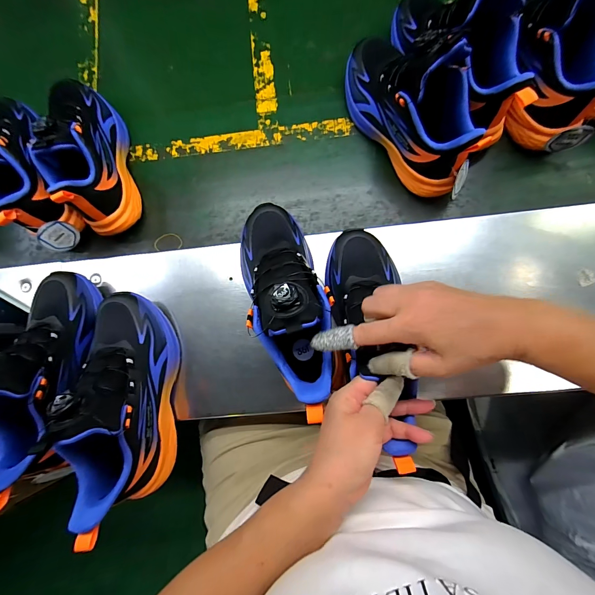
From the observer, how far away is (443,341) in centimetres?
23.8

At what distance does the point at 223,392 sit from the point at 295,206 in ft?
0.939

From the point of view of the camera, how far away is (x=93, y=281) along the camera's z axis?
0.442 metres

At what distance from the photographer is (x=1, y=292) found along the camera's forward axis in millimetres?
447

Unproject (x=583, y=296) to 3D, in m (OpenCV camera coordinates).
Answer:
(0.378, -0.001, 0.403)

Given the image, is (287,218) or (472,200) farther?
(472,200)

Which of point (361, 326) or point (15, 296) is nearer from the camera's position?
point (361, 326)

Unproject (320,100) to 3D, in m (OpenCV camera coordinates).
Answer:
(0.036, -0.310, 0.481)

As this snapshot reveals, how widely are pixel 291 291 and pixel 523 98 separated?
0.340 metres

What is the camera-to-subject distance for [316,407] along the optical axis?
0.292 m

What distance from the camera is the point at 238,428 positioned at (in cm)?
45.7

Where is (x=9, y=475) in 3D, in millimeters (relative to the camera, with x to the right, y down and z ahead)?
(-294, 182, 312)

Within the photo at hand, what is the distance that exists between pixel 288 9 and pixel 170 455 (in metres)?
0.702

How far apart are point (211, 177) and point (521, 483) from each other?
106.1 cm

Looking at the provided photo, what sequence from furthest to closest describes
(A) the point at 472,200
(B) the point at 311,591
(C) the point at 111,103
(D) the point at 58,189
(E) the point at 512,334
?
(C) the point at 111,103 > (A) the point at 472,200 > (D) the point at 58,189 > (E) the point at 512,334 > (B) the point at 311,591

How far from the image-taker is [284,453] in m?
0.404

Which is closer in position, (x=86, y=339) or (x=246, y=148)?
(x=86, y=339)

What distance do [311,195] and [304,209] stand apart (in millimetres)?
25

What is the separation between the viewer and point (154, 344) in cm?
38.5

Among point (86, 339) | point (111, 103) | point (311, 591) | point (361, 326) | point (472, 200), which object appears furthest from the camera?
point (111, 103)

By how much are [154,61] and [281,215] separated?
0.392 metres

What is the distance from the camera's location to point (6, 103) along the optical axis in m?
0.455

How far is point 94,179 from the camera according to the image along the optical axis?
39.1 centimetres
